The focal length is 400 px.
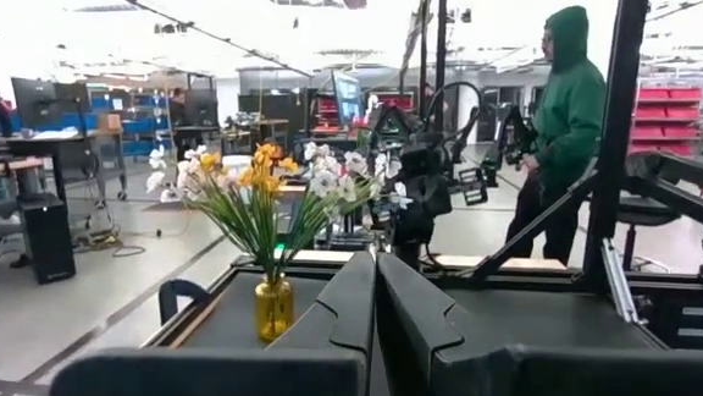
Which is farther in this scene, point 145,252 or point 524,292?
point 145,252

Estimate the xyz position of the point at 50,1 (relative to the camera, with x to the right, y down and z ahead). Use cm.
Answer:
(-326.6, -212.6, 418.7)

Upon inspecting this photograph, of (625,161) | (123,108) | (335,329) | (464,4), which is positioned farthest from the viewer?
(123,108)

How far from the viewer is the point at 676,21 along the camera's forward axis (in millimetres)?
3939

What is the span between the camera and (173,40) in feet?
15.781

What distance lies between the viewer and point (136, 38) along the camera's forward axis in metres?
4.719

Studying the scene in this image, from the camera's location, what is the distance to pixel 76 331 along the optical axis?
2224 mm

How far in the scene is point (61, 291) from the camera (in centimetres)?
270.6

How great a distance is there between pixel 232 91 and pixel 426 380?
5.439 meters

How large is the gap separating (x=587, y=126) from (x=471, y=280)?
1151 mm

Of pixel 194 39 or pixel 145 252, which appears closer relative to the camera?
pixel 145 252

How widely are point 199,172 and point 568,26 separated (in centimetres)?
176.0

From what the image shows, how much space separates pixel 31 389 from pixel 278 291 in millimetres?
1958

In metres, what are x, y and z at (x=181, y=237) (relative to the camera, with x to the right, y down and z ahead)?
(-1.684, 0.392, 3.846)

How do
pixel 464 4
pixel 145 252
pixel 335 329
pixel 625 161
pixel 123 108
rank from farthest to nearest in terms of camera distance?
pixel 123 108 → pixel 464 4 → pixel 145 252 → pixel 625 161 → pixel 335 329

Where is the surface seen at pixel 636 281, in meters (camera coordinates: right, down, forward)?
(0.551, 0.162, 0.770)

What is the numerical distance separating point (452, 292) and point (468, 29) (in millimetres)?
4175

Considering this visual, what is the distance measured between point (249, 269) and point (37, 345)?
2.059 m

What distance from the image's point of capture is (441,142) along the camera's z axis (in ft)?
2.171

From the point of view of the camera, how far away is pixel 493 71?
14.405 feet

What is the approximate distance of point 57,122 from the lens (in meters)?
3.895

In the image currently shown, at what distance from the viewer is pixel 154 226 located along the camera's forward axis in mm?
4161
